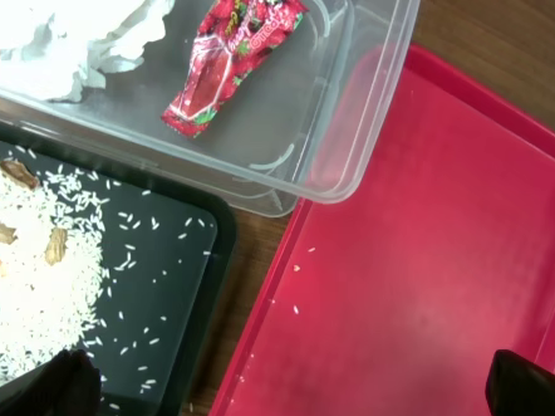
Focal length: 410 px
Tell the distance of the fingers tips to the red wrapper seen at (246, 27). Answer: That's about 26.6 cm.
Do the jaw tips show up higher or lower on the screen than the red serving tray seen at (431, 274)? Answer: In the shot, the jaw tips appear lower than the red serving tray seen at (431, 274).
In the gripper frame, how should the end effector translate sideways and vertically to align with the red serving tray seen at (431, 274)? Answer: The in-plane displacement from the gripper axis to the red serving tray seen at (431, 274) amounts to 12.0 cm to the right and 12.1 cm down.
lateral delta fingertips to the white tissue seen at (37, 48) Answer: My estimate is 16.0 cm to the left.
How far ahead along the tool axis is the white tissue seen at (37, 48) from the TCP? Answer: 20.4 cm along the approach axis.
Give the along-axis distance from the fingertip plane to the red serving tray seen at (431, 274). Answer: 23.1 cm forward.
